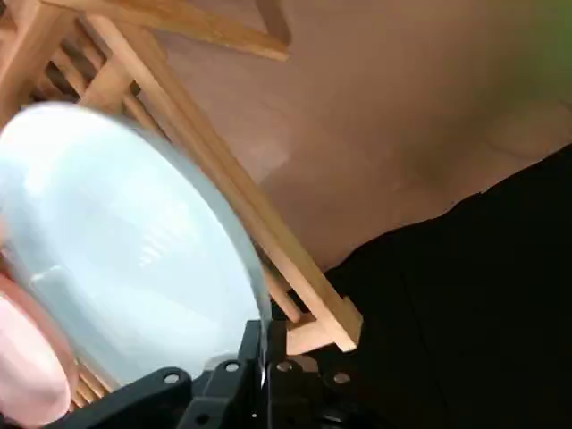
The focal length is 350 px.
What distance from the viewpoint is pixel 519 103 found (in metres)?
0.436

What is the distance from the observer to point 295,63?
35.0cm

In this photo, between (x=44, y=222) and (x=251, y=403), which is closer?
(x=251, y=403)

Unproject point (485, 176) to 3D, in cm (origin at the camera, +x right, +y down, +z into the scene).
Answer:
(32.0, -6.4, 55.5)

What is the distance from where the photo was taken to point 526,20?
0.346m

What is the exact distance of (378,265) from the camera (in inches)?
25.42

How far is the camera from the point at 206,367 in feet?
0.595

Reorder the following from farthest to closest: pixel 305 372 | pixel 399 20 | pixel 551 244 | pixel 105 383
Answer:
pixel 551 244 → pixel 399 20 → pixel 105 383 → pixel 305 372

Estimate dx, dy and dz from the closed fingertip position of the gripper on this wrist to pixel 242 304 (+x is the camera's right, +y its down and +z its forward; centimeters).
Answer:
(-1.2, -1.4, 0.2)

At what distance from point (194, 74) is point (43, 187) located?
214 millimetres

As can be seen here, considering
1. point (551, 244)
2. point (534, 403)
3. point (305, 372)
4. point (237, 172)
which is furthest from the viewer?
point (551, 244)

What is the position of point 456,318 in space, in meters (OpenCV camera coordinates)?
(0.265, 0.161, 0.539)

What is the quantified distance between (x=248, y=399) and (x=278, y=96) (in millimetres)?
331

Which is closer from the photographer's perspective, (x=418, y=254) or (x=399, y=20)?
(x=399, y=20)

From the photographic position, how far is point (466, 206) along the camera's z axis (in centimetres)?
58.4

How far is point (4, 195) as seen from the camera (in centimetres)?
18.0

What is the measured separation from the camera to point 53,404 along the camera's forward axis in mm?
274

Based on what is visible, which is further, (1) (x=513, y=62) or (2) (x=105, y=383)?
(1) (x=513, y=62)

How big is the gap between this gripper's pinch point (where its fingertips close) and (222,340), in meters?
0.032

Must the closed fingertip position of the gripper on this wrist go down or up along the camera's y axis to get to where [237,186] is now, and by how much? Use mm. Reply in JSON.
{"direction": "up", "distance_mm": 69}

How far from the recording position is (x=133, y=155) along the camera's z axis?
140 millimetres

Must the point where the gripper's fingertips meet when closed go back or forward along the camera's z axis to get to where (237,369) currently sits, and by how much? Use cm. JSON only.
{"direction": "back", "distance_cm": 4.9}

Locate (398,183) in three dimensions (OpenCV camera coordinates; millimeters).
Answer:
(173, -51, 539)

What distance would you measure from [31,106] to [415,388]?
60.9cm

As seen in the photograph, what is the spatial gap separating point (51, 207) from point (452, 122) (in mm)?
449

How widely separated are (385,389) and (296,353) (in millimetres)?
444

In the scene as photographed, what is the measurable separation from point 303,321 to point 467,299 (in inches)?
17.11
